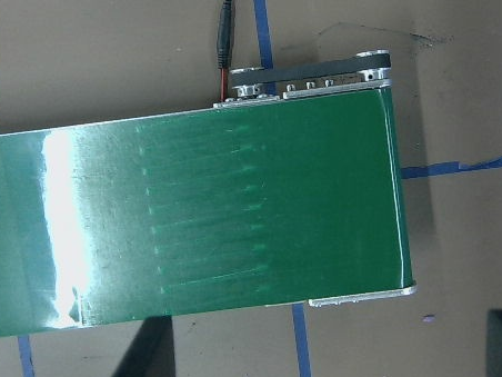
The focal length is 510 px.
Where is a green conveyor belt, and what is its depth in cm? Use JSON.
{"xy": [239, 206], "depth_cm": 38.4}
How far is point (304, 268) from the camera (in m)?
0.385
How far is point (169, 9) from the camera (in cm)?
43.9
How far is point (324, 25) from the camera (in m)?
0.441
